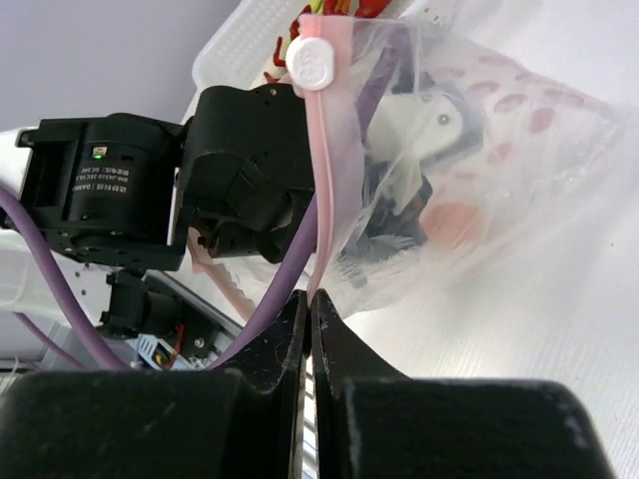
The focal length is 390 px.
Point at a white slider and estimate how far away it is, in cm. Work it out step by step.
Position in the image: (313, 62)
Endpoints: (310, 37), (310, 91)
Apparent span = 91 - 37 = 54 px
Actual span ≈ 1.6 cm
Depth = focal length * actual span / apparent span = 390 * 1.6 / 54 = 11.6 cm
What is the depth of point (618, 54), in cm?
39.0
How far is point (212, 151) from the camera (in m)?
0.161
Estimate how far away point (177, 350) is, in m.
0.580
